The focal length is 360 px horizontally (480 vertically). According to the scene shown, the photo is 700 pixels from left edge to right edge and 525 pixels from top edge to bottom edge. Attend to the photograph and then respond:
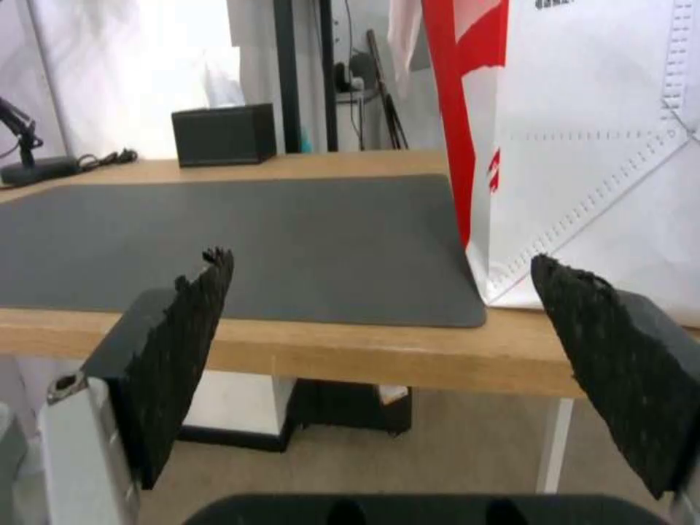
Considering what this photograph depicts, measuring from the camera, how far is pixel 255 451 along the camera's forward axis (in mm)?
1241

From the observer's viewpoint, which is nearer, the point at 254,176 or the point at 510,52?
the point at 510,52

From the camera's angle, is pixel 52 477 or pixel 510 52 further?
pixel 510 52

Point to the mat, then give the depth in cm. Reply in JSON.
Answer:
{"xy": [255, 233], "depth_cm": 44.8}

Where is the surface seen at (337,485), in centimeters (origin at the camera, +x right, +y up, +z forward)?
(-4.4, -52.6, 111.8)

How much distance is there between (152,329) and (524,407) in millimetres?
1470

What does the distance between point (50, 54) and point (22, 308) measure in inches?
35.71

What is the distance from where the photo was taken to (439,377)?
0.24 metres

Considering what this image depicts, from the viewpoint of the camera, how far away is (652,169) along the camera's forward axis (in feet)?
0.68

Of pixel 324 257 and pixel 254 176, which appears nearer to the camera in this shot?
pixel 324 257

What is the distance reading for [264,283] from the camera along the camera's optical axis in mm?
338

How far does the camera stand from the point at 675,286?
215 mm

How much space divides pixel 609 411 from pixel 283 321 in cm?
22.4

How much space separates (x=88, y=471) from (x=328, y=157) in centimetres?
80.5

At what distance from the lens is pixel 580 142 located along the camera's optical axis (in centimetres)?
21.9

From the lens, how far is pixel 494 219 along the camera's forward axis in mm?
249

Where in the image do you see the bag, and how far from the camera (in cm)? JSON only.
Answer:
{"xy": [584, 146], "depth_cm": 21.9}

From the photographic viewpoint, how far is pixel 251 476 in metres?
1.17

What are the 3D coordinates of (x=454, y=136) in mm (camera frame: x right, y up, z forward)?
(78, 72, 269)
